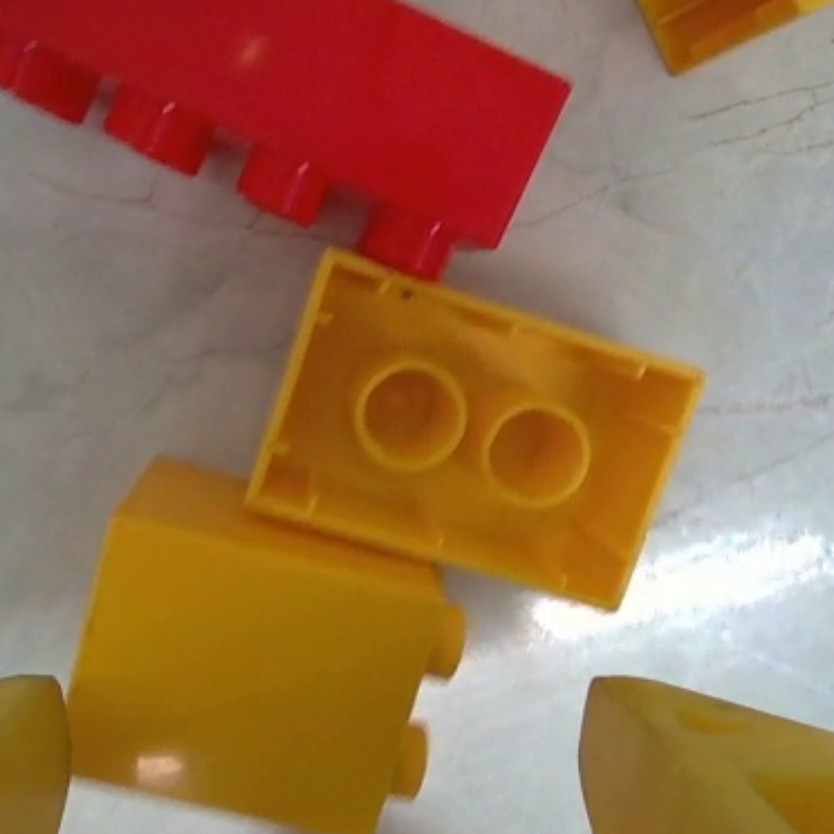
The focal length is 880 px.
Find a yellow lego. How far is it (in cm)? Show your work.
Pixel: (258, 651)
Edges: (91, 609), (415, 690)
Size in pixels = √((415 − 91)² + (690 − 609)²) = 334 px
Physical size ≈ 3.7 cm
Depth = focal length × physical size ÷ size in pixels = 880 × 3.7 ÷ 334 = 9.7 cm
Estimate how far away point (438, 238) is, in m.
0.100
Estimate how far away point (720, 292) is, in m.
0.126
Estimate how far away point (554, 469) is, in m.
0.112
